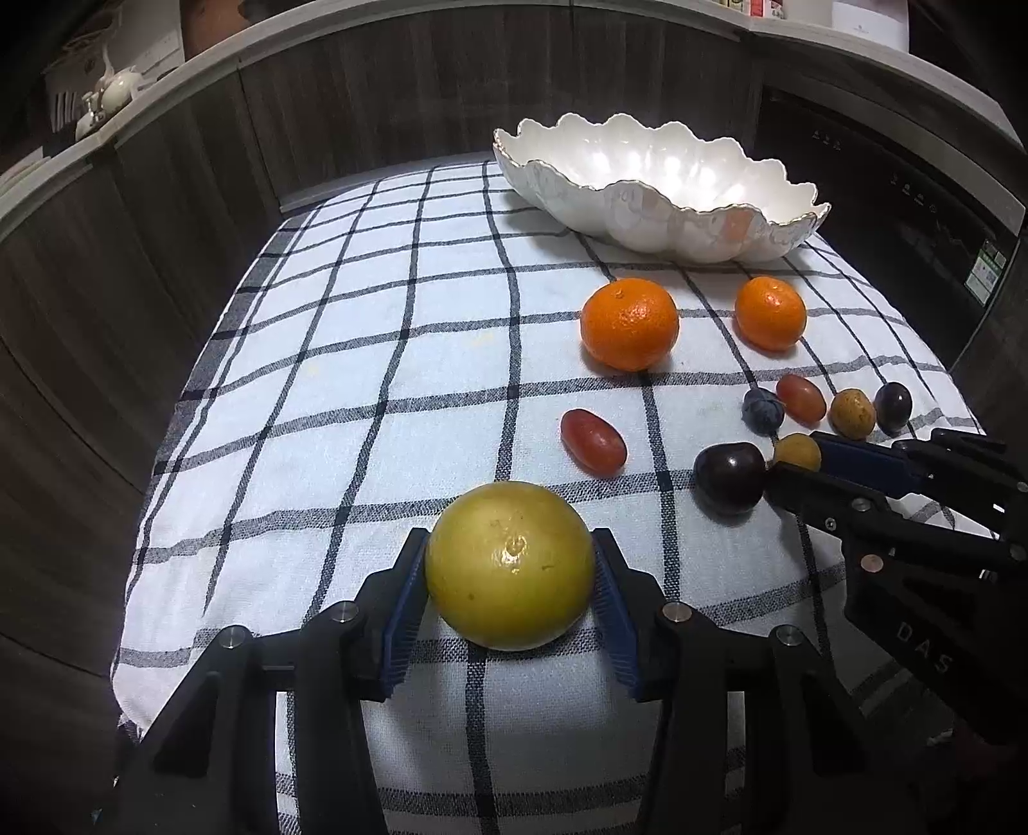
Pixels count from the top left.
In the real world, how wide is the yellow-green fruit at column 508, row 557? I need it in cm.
4.3 centimetres

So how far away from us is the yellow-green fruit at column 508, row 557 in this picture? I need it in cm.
8.7 centimetres

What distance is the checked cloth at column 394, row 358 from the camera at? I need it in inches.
7.6 inches

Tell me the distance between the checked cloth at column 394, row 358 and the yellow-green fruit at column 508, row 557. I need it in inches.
5.5 inches

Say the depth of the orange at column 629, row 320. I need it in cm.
15.7 centimetres

